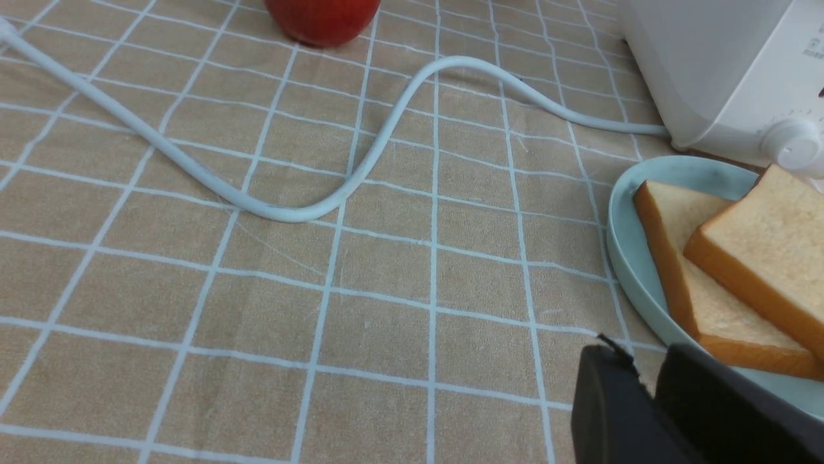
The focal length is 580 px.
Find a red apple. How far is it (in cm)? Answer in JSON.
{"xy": [322, 23], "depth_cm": 35.6}
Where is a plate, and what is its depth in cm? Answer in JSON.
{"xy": [711, 176], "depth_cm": 37.4}
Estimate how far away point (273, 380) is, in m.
0.212
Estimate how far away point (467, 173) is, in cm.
33.5
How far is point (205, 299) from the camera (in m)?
0.226
